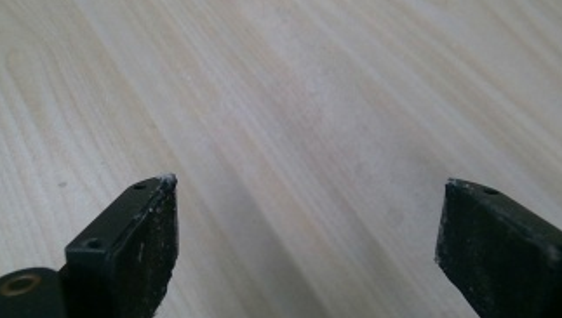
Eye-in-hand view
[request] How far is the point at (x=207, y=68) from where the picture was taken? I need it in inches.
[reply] 6 in.
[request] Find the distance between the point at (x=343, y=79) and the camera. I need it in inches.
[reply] 6 in.
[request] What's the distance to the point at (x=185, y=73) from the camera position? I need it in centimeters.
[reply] 16 cm.
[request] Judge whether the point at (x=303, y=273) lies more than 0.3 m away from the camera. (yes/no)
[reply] No.
